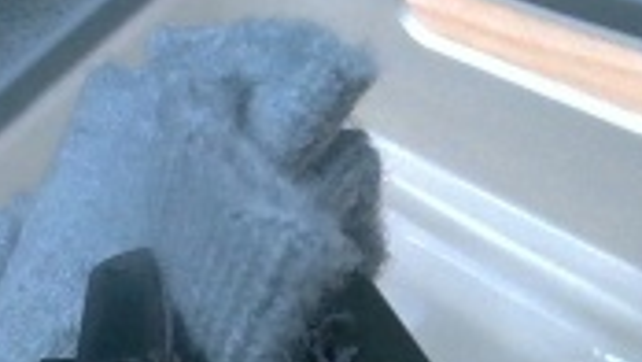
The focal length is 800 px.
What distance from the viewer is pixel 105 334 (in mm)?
77

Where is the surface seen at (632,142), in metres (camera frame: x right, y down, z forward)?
(0.075, -0.008, 0.223)

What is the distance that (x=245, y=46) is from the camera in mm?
122

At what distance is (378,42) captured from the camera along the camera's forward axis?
0.857ft

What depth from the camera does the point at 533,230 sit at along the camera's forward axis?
0.262 metres

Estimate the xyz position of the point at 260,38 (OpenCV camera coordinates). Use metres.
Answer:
(-0.010, -0.021, 0.123)

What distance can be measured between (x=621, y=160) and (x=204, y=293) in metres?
0.166

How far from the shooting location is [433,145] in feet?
0.903

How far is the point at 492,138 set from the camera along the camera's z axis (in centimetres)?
25.5

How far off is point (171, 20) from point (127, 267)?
0.542ft

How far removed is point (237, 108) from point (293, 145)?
11mm

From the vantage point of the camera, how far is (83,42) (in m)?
0.228

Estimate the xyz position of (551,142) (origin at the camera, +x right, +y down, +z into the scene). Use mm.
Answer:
(61, -9, 241)

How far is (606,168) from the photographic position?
23.4cm

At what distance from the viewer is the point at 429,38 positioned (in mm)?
249

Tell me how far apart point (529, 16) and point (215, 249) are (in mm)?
157

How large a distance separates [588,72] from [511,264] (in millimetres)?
64
